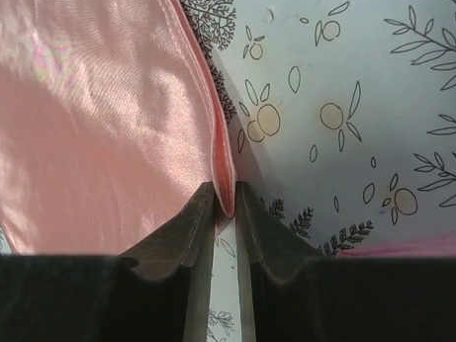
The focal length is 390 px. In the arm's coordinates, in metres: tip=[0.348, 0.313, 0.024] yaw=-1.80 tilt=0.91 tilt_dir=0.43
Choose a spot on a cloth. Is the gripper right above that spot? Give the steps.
Cloth: pixel (57, 47)
Where the gripper would land: (233, 188)
Offset right in the picture ≈ -0.120 m
Offset up in the picture ≈ 0.056 m
Picture right, in the arm's axes = (cos(yaw), sin(yaw)) = (cos(-1.80), sin(-1.80)) = (-0.227, -0.974)
Picture up, in the arm's axes = (-sin(yaw), cos(yaw)) = (0.974, -0.227)
Move = offset right · picture right + offset up · picture up = -0.120 · (-0.227, -0.974) + 0.056 · (0.974, -0.227) = (0.082, 0.104) m
New position = tip + move = (0.348, 0.313) + (0.082, 0.104) = (0.430, 0.417) m
Distance to move = √(0.082² + 0.104²) = 0.132 m
Lined up (within 0.02 m)? 0.132 ≥ 0.02, so no
